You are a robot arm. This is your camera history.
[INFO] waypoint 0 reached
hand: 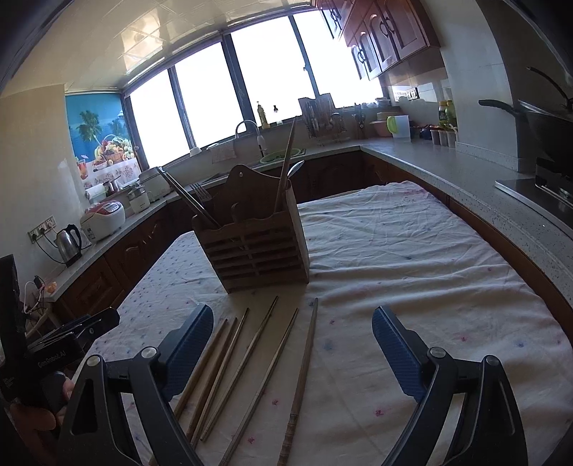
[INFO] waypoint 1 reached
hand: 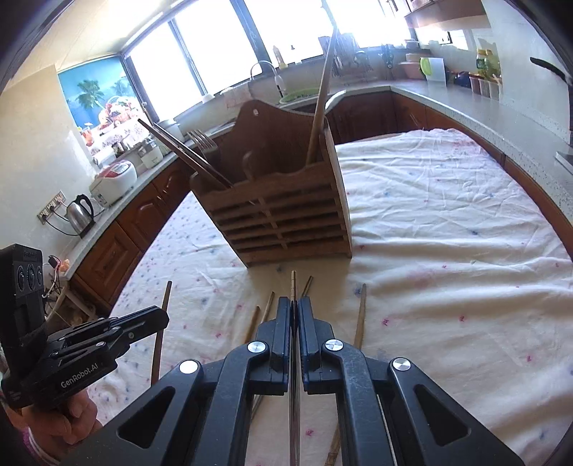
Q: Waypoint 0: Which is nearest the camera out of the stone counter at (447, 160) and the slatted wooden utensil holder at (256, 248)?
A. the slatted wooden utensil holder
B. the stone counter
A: A
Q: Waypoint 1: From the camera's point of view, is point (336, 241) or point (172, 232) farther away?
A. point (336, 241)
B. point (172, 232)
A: B
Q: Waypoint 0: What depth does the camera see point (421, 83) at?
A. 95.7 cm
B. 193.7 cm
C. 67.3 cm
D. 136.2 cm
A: A
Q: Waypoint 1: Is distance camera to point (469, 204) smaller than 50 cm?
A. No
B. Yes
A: B
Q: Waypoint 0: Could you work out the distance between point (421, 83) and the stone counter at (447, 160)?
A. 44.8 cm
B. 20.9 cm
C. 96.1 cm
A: C
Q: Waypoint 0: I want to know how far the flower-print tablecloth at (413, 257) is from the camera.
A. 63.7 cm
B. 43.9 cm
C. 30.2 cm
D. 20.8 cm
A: C
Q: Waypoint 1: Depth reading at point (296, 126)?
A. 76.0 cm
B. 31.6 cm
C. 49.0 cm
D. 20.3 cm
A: D
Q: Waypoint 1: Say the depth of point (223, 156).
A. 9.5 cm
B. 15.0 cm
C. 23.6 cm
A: C
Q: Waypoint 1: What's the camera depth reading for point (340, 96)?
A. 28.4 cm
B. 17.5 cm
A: B
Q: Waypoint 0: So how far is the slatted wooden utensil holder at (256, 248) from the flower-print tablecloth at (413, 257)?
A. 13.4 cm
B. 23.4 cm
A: B
